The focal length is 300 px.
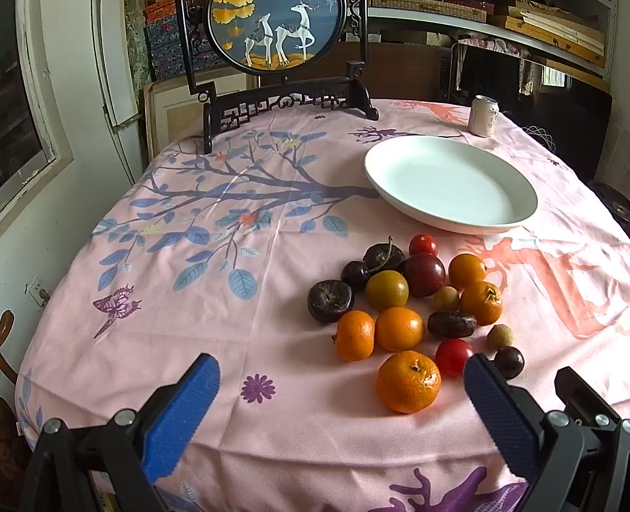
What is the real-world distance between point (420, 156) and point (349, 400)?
398mm

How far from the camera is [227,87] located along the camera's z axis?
3.971ft

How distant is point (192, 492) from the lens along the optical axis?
14.8cm

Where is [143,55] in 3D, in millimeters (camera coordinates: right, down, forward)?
(-958, -1092, 1165)

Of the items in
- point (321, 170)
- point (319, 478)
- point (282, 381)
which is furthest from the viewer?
point (321, 170)

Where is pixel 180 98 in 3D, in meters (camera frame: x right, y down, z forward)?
(-0.684, -0.783, 1.242)

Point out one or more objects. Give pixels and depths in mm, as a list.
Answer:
- worktop (291, 438): 170 mm
- empty white plate (449, 182): 405 mm
- mandarin (408, 381): 176 mm

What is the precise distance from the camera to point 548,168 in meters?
0.449

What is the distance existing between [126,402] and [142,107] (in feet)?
5.332

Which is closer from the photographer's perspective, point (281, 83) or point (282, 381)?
point (282, 381)

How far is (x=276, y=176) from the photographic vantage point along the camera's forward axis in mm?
448

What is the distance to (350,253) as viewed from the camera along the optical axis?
0.317 meters

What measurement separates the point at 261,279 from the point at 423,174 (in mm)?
288

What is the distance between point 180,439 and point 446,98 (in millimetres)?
1463

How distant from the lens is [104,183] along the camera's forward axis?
1170mm

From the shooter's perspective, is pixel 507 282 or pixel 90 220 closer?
pixel 507 282

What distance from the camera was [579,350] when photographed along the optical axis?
187 mm

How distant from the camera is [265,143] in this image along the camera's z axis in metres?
0.546
